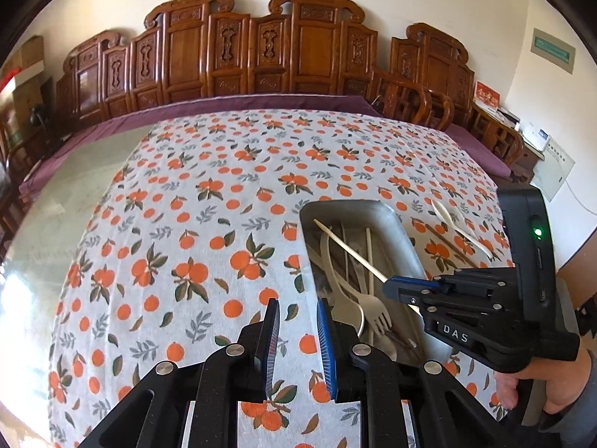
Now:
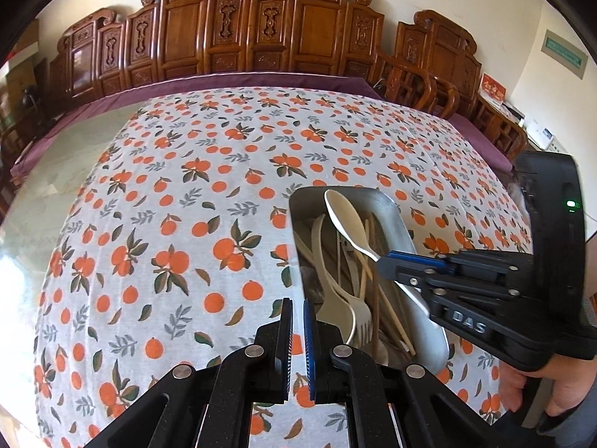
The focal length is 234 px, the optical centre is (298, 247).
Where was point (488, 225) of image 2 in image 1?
[486, 229]
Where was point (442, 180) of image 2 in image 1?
[441, 190]
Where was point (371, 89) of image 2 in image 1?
[370, 106]
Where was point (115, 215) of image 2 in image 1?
[133, 231]
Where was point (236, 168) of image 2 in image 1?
[248, 187]
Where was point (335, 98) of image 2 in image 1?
[335, 118]
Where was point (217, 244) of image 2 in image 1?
[233, 256]
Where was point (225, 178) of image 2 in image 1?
[238, 196]
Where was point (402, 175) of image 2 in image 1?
[402, 187]
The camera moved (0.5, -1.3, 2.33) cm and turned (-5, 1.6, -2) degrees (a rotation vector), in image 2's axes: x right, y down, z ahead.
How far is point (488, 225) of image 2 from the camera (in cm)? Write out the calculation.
Match in image 1: (486, 229)
Lens distortion: too large to triangulate
Estimated depth ≈ 34.3 cm
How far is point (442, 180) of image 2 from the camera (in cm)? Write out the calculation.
Match in image 1: (441, 190)
Lens distortion: too large to triangulate
Estimated depth ≈ 38.9 cm
